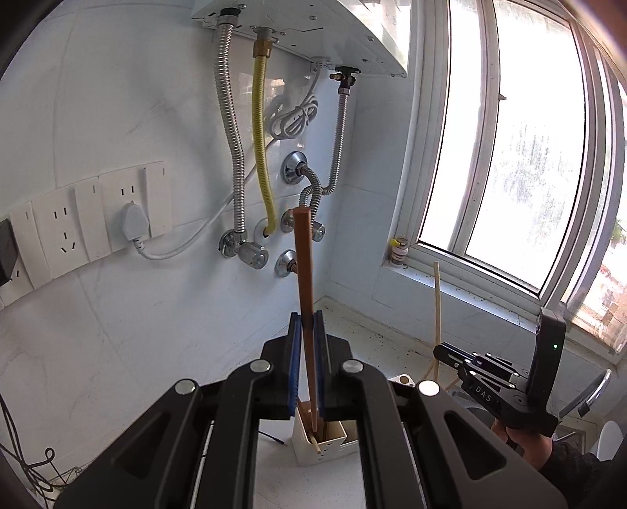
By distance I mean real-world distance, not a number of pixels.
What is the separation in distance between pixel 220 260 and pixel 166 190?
0.16 meters

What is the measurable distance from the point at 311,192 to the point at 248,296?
0.780 ft

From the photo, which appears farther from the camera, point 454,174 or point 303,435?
point 454,174

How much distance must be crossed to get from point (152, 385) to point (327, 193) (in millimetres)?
489

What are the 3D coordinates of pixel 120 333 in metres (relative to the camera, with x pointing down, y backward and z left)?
(0.099, -0.248, 0.265)

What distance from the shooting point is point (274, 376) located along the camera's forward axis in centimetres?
7.5

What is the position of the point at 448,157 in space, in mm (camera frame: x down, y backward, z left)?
(-276, -514, -365)

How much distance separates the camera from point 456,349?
235 millimetres

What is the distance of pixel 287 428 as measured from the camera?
42.1cm

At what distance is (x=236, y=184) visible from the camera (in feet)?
1.01

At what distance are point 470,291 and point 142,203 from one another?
0.73 meters

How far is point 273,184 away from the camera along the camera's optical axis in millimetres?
403

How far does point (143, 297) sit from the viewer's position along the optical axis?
0.27 m

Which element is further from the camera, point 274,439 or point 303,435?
point 274,439

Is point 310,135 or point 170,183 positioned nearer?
point 170,183

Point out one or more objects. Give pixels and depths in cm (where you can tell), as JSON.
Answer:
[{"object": "utensil holder", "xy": [305, 452], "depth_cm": 29.6}, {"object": "reddish-brown chopstick", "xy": [304, 266]}, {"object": "wall pipes", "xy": [235, 157], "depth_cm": 28.1}]

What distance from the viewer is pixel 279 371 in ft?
0.25

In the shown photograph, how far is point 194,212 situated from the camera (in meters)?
0.30
